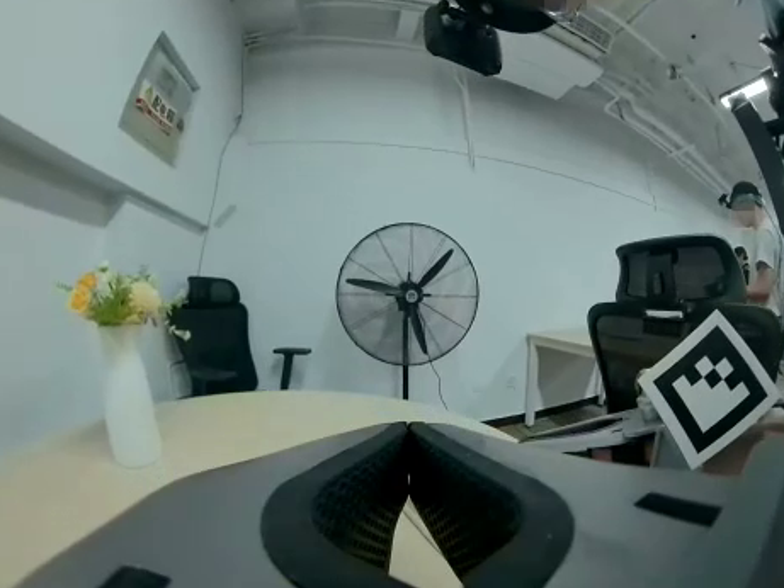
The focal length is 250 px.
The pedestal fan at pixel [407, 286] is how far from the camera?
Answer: It's roughly 1.417 m from the lens.
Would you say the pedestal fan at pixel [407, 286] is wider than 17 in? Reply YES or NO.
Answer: YES
